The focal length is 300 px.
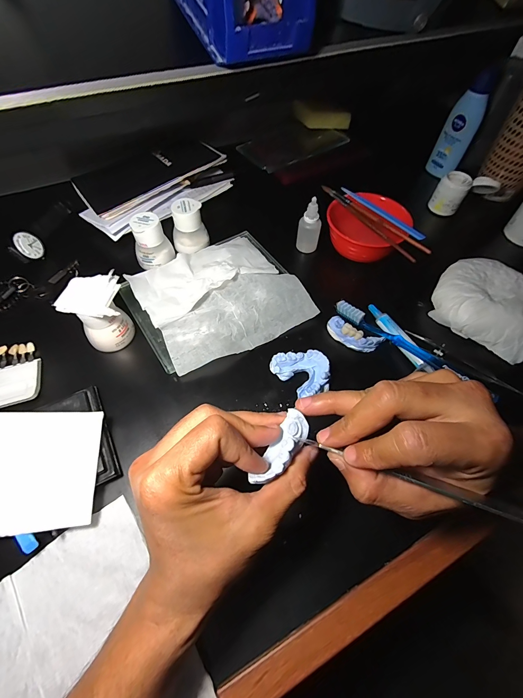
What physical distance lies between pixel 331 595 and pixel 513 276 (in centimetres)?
40.1

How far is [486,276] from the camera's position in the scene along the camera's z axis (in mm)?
372

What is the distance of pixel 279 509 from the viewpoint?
18.4cm

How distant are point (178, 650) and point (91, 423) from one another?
0.605 feet

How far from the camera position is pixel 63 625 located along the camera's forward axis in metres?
0.221

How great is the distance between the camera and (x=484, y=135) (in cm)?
51.5

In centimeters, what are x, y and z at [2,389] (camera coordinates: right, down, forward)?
(-26.5, 4.1, 31.0)

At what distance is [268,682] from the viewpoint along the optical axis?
0.208 meters

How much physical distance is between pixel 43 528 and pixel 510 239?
666mm

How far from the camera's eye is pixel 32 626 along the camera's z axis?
8.65 inches

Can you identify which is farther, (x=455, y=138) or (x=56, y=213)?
(x=455, y=138)

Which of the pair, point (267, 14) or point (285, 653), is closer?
point (285, 653)

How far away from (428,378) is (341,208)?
0.989 ft

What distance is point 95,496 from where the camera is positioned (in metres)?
0.250

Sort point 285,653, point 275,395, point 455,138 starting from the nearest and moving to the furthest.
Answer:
point 285,653 < point 275,395 < point 455,138

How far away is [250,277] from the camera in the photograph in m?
0.377

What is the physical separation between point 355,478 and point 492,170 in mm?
568

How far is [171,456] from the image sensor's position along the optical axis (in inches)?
6.50

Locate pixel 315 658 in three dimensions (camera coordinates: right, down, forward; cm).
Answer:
(3.8, 21.9, 21.5)

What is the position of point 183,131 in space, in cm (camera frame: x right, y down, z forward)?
(-14.1, -39.5, 55.1)

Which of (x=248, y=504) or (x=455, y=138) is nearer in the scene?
(x=248, y=504)

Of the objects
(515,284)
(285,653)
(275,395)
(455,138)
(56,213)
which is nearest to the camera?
(285,653)

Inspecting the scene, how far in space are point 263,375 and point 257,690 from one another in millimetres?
243
